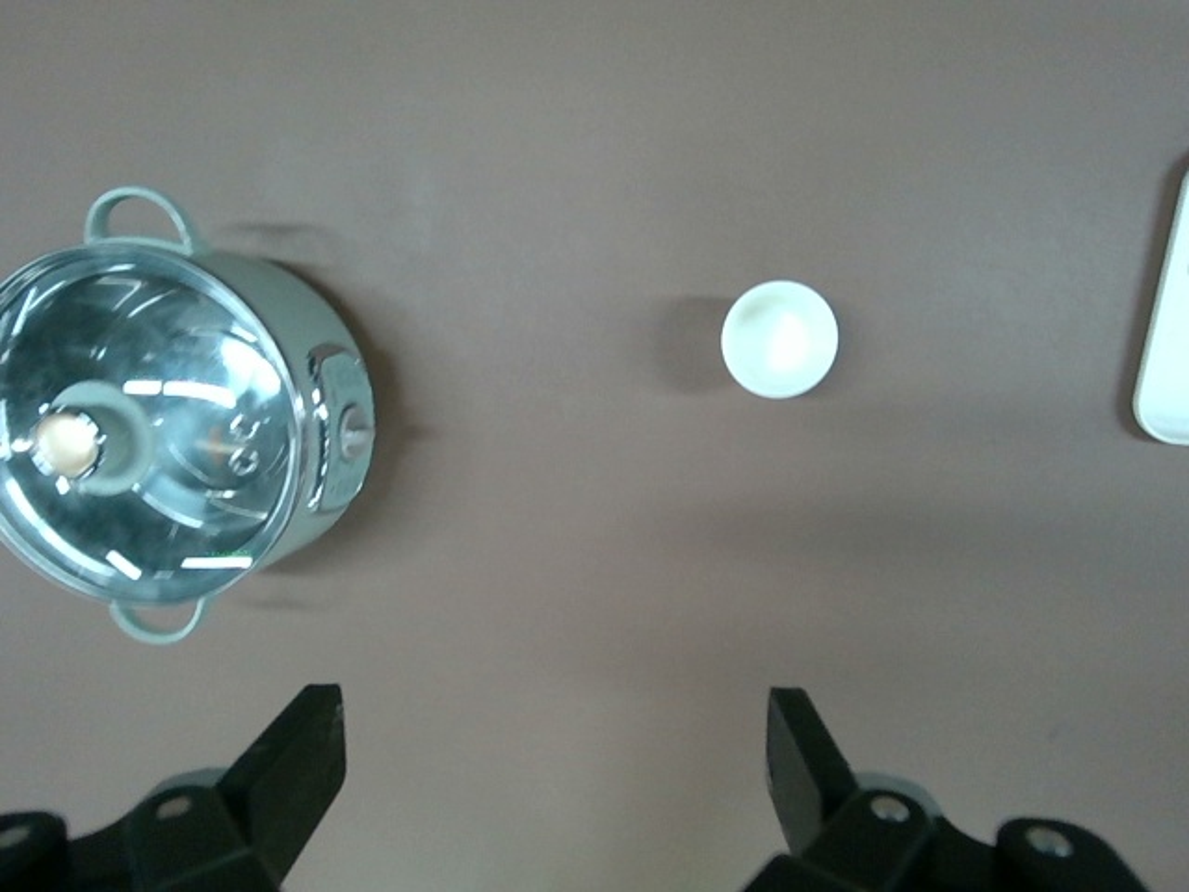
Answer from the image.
Would you mind estimating how wide the white cup is, in millimetres? Tell me briefly. -> I'd say 77 mm.
Distance from the white cup at (x=783, y=326) to the pot at (x=188, y=413), in millimetres? Tell me briefly. -> Around 426 mm.
From this vantage point, how far off is the pot, in millimetres? Tell me briefly. -> I'd say 515 mm.
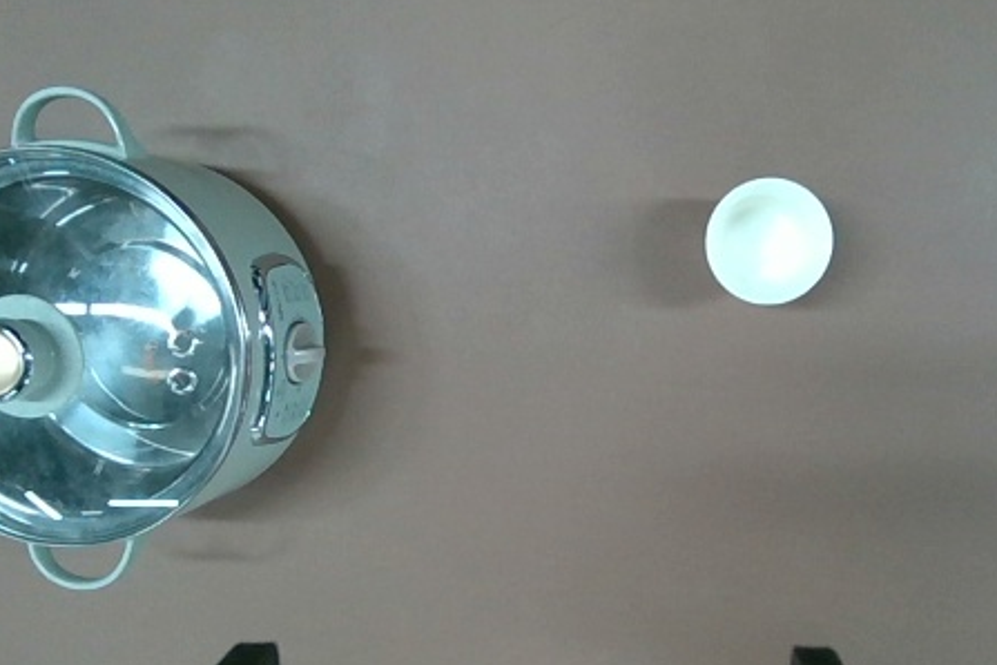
Distance from the pot at (x=99, y=322) to the white cup at (x=768, y=233), in millimetres? Tell me briefly. -> Around 435 mm.
From this vantage point, how far off is the white cup, in millimetres? Tell me briefly. -> I'd say 550 mm.
